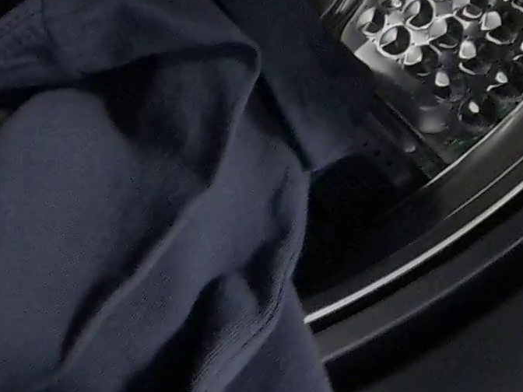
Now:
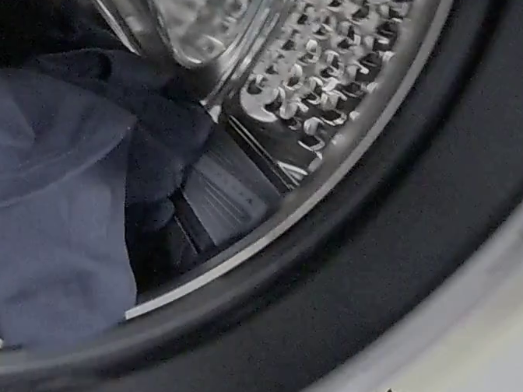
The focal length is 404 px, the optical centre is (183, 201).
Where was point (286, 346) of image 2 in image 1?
[500, 377]
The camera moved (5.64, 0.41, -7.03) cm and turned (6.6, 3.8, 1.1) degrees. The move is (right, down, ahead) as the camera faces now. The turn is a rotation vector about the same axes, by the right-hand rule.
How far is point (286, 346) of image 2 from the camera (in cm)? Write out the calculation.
Match in image 1: (500, 377)
Lens distortion: too large to triangulate
Estimated depth ~ 18.1 cm
